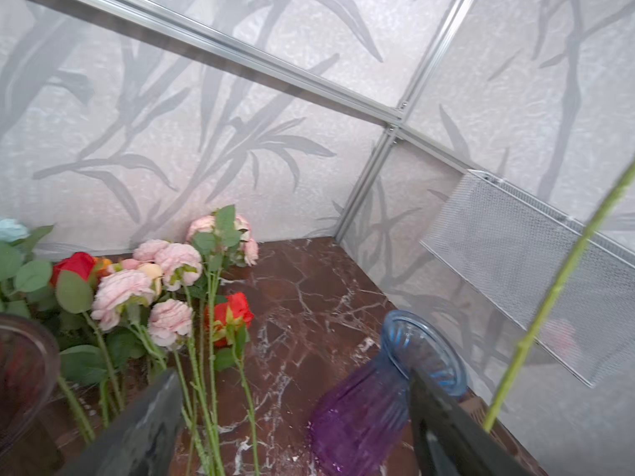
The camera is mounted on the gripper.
Question: Let's figure out how wide the pink flower seen at x=170, y=316 is. (Unit: inches) Digits only.
Answer: 2.3

Question: The pink flower seen at x=170, y=316 from the flower stem seen at x=100, y=340, distance (inches)? Digits only.
Answer: 3.3

